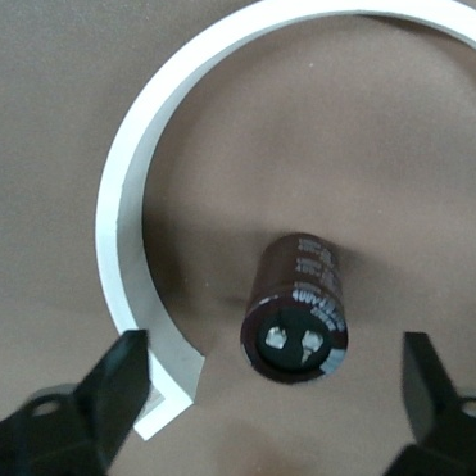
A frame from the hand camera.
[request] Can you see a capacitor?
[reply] Yes
